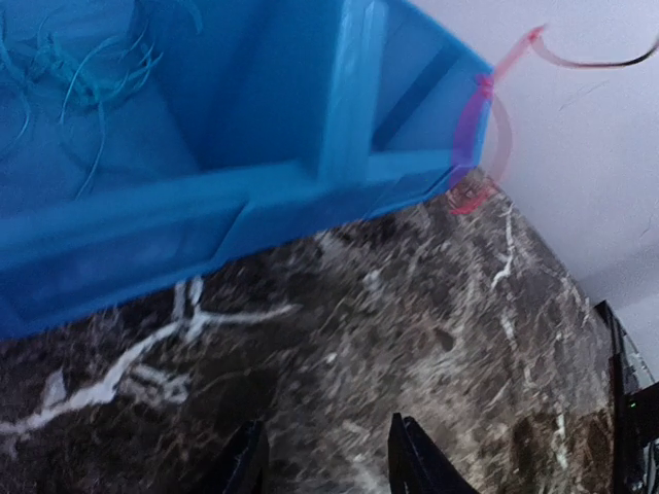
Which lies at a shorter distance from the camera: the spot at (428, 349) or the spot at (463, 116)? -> the spot at (428, 349)
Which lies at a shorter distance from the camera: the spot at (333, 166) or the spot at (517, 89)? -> the spot at (333, 166)
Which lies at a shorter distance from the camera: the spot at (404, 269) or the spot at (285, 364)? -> the spot at (285, 364)
